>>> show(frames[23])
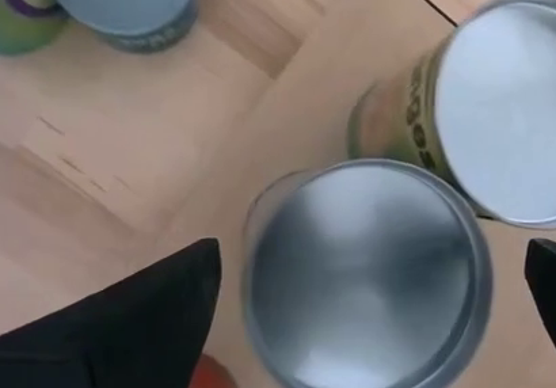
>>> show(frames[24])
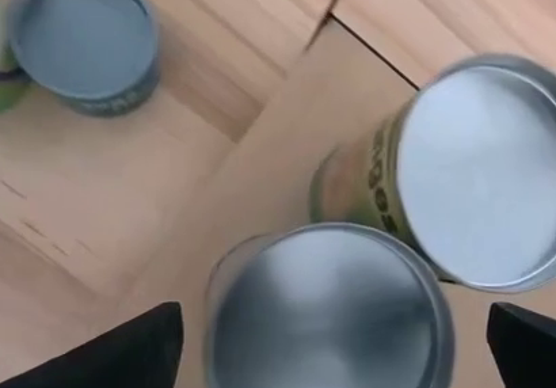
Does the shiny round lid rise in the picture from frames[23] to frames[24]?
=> No.
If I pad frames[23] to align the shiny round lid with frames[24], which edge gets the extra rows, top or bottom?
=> Top.
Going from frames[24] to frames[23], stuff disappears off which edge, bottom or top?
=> Top.
